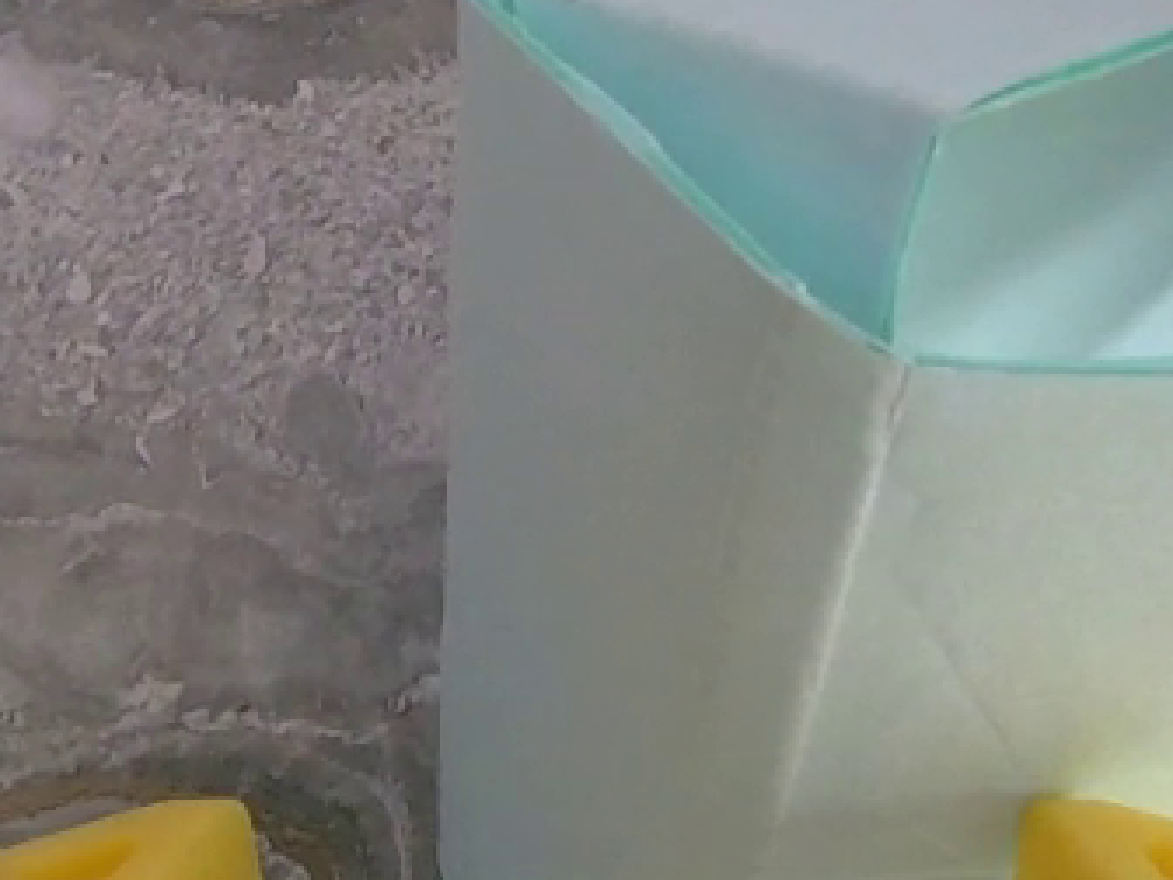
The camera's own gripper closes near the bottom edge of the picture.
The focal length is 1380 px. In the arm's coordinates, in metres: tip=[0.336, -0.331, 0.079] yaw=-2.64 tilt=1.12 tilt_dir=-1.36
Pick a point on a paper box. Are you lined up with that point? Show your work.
Paper box: pixel (672, 675)
Spot straight below the gripper: (636, 877)
Offset right in the image ≈ -0.003 m
Offset up in the image ≈ 0.011 m
Image right, in the arm's axes = (cos(yaw), sin(yaw)) = (cos(-2.64), sin(-2.64)) = (-0.877, -0.481)
Image up, in the arm's axes = (-sin(yaw), cos(yaw)) = (0.481, -0.877)
Move = offset right * image right + offset up * image up = -0.003 * (-0.877, -0.481) + 0.011 * (0.481, -0.877) = (0.008, -0.008) m
Target = tip + move = (0.336, -0.331) + (0.008, -0.008) = (0.344, -0.339) m
Length of the move = sqrt(0.008^2 + (-0.008)^2) = 0.011 m
Lined up (within 0.02 m)? 0.011 < 0.02, so yes
